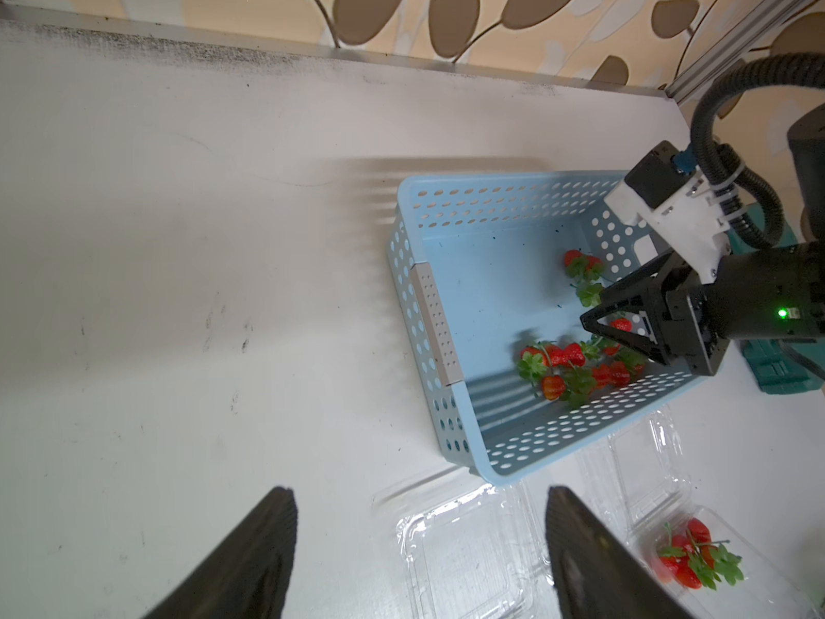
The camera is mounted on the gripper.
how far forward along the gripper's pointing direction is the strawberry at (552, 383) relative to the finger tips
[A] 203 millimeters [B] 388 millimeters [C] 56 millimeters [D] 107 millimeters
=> A
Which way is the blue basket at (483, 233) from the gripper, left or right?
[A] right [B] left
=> A
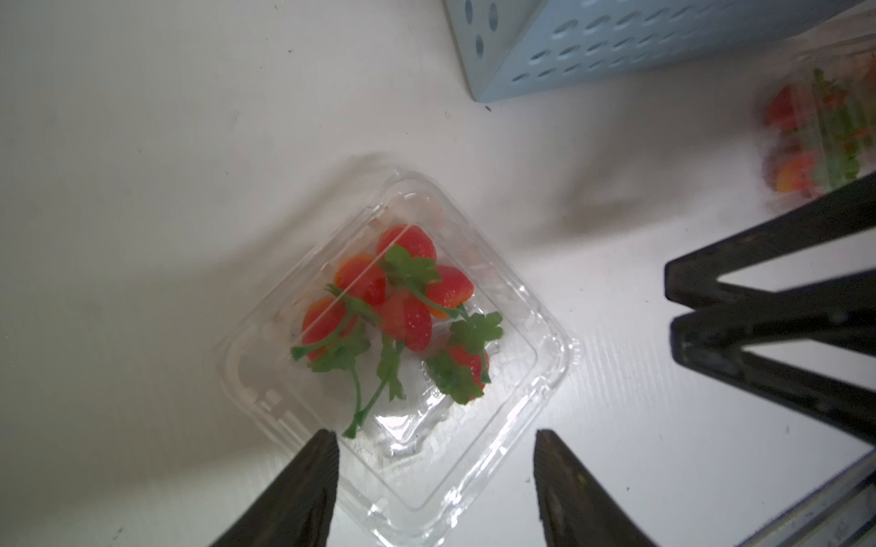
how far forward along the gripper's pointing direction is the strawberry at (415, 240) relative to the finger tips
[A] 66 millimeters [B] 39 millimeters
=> A
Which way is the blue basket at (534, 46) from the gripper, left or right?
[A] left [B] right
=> B
